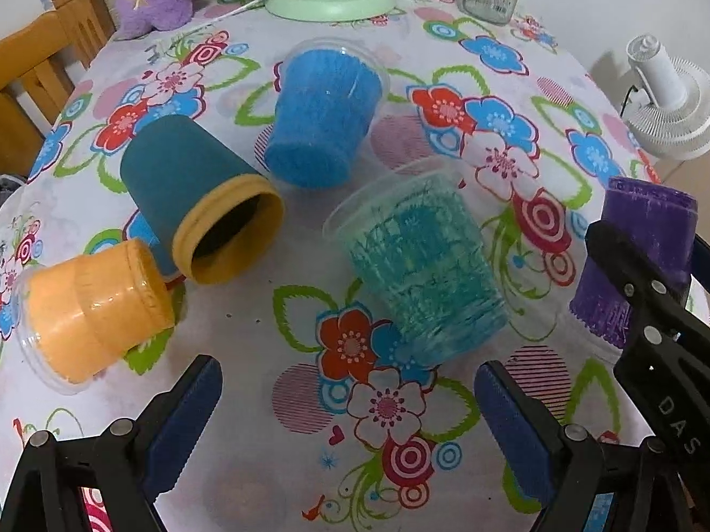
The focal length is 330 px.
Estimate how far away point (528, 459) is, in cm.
6.7
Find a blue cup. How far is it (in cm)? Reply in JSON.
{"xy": [332, 89], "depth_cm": 17.1}
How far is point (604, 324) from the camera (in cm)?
11.8
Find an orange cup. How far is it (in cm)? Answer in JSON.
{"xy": [87, 310], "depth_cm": 12.2}
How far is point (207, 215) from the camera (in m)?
0.14
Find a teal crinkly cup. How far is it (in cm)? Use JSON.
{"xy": [410, 235], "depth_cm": 13.1}
